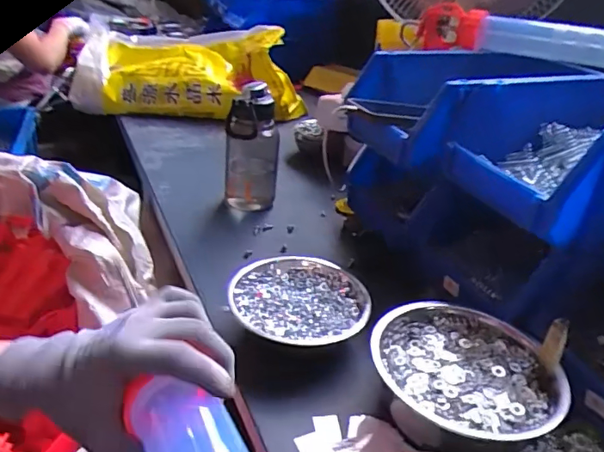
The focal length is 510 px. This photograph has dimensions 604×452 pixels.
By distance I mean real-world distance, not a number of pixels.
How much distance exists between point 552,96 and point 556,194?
0.233 metres

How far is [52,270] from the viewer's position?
94.0 centimetres

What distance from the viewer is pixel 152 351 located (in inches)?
12.74

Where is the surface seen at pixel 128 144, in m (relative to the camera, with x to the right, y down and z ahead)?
(-0.394, -0.185, 1.152)

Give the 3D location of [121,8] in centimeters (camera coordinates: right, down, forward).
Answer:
(-83.3, -100.8, 234.2)

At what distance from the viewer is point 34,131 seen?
5.016ft

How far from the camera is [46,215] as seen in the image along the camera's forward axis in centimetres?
75.9

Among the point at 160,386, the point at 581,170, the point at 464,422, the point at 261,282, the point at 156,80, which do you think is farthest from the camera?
the point at 156,80

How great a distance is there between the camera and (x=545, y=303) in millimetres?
556

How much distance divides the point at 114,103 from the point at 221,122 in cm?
27.4

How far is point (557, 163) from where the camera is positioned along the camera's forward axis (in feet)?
2.256

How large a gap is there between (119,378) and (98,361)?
1.8 centimetres

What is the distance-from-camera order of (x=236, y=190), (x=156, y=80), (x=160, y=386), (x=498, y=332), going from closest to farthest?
1. (x=160, y=386)
2. (x=498, y=332)
3. (x=236, y=190)
4. (x=156, y=80)

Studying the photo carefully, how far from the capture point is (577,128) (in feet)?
2.375

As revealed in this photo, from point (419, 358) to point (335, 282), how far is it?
0.165 metres

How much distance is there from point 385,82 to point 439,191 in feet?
0.906

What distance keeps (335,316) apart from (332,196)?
1.310 feet

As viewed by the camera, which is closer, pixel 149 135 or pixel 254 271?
pixel 254 271

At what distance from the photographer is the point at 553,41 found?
2.702 feet

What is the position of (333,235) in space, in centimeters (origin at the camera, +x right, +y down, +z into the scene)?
(5.3, 1.5, 84.8)

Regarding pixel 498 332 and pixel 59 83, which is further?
pixel 59 83

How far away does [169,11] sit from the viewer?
251.3cm

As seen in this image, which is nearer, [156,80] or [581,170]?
[581,170]
